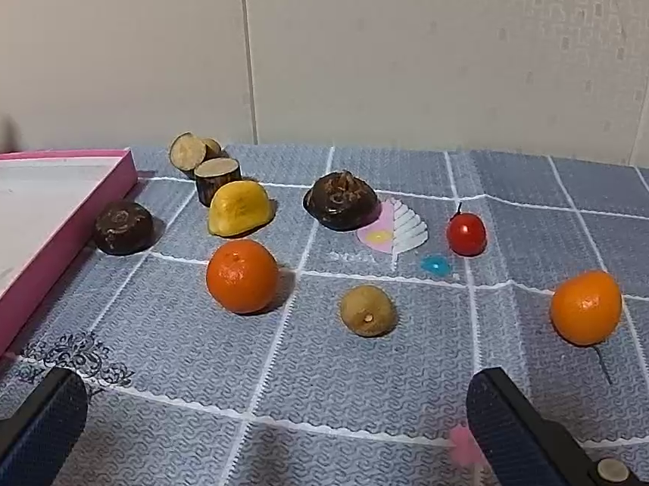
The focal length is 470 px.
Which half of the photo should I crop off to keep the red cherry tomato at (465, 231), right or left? Left.
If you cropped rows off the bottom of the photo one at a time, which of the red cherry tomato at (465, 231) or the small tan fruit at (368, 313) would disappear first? The small tan fruit.
